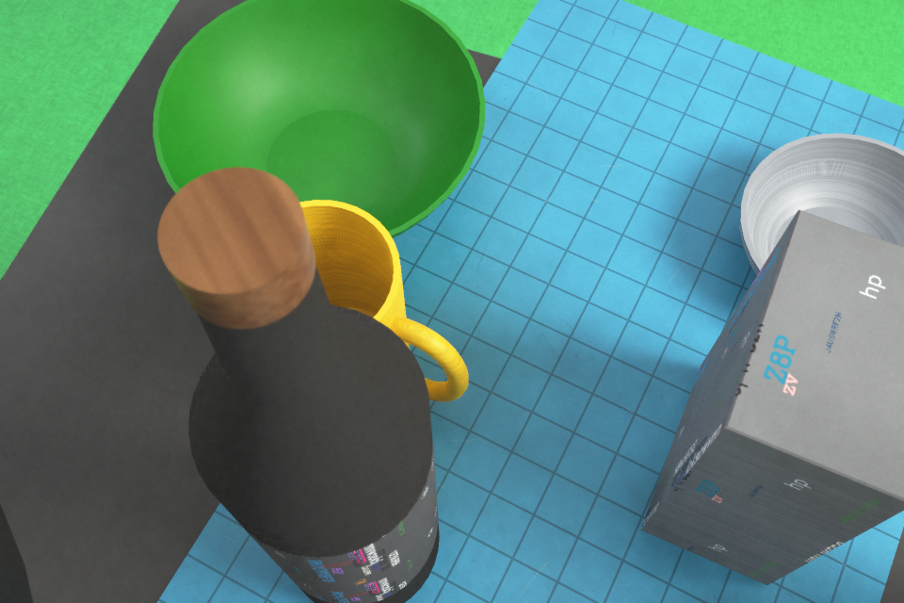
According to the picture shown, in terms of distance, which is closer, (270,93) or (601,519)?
(601,519)

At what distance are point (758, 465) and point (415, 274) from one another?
0.243 m

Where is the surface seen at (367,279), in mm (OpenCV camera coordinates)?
(-43, -11, 475)

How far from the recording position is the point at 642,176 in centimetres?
55.5

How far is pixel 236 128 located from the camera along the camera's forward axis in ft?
1.819

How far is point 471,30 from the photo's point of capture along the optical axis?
58.94 inches

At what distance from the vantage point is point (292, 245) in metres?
0.191

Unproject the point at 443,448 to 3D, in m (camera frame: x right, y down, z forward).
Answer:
(-0.004, 0.075, 0.483)

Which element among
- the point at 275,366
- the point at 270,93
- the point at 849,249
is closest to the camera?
the point at 275,366

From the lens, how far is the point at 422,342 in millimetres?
407

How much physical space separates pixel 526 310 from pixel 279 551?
23.9 cm

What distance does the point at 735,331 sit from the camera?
401mm

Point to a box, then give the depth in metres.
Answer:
(794,410), 0.321 metres

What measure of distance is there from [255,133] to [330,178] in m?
0.055

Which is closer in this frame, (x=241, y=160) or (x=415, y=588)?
(x=415, y=588)

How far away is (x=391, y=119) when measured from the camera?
0.566 metres

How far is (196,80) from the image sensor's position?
535 mm

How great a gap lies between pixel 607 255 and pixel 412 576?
8.53 inches
